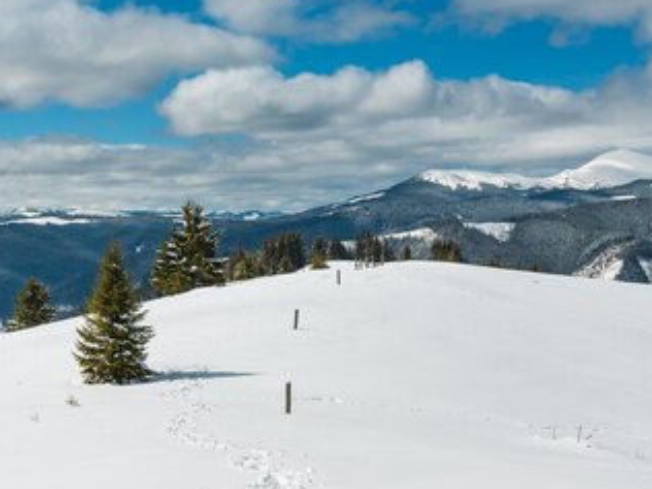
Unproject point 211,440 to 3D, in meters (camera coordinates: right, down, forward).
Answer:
(-2.83, 4.82, 18.31)

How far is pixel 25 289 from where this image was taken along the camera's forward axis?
72.9 meters

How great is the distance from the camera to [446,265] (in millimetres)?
74233

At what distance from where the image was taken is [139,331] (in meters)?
30.2

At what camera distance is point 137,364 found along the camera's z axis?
98.5 feet

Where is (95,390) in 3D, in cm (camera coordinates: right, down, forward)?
(-859, 547, 2785)

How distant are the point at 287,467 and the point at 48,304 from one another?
6757 centimetres

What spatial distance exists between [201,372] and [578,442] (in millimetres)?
15878

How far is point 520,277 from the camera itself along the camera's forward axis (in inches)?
2819

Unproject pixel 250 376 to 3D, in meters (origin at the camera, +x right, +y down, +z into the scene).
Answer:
(-3.03, 5.28, 29.85)

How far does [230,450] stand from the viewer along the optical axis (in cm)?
1706

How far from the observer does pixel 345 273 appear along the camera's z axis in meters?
65.4

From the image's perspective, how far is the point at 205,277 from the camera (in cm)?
7261

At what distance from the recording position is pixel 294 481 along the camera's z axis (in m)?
13.9
